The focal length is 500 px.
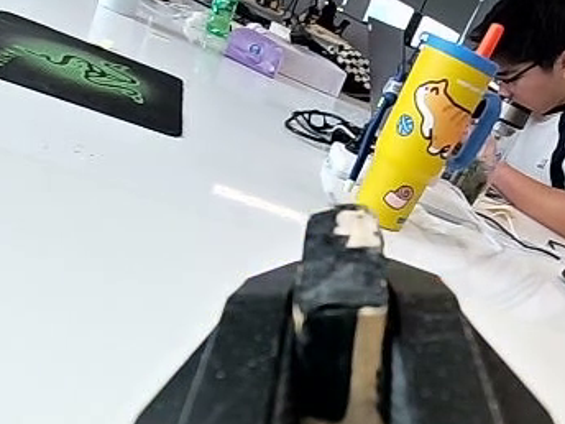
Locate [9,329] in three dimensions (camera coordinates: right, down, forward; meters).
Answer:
(-0.123, 0.054, 0.238)

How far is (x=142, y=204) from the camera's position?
390mm

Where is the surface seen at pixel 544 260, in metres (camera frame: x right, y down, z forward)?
(0.398, 0.073, 0.715)

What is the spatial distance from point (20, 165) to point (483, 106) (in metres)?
0.467

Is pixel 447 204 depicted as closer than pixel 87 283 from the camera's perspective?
No

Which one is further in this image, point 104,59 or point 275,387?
point 104,59

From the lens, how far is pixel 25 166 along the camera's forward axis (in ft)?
1.234

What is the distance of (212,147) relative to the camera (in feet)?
1.881

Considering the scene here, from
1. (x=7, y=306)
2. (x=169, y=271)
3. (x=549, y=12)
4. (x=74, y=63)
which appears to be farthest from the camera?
(x=549, y=12)

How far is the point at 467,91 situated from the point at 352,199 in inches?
6.99

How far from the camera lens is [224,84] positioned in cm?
87.6

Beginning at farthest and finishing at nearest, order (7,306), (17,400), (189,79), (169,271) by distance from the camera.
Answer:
(189,79) → (169,271) → (7,306) → (17,400)

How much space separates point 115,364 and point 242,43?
98.3cm

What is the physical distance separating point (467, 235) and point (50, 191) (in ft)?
1.679

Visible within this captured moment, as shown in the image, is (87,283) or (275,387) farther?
(87,283)

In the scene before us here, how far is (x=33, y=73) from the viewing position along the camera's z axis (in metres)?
0.556

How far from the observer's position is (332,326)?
67mm

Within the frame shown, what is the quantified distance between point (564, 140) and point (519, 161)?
0.117m

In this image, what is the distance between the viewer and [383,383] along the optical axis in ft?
0.226

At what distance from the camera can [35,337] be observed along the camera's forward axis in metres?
0.238

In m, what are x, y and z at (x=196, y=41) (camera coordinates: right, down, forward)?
(-0.179, -0.360, 1.109)

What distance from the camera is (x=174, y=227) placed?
377 mm

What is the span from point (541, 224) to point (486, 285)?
509 millimetres
